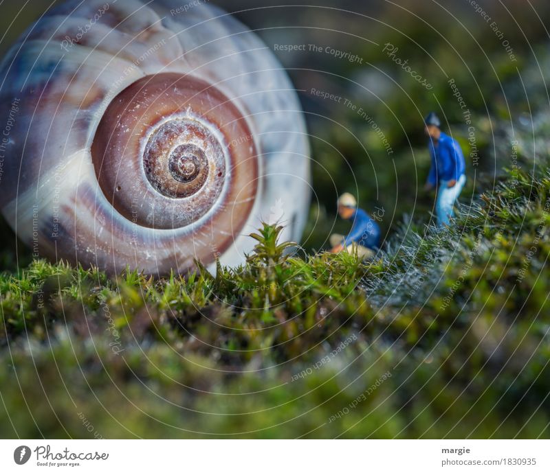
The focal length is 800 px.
[request] What's the z-distance of the crouching miniature figure located at column 358, row 232 from the camera? Round it.
[reply] 0.13m.
[request] Estimate the physical length of the standing miniature figure located at column 443, row 168 from the picture. Round it.
[reply] 0.02m.
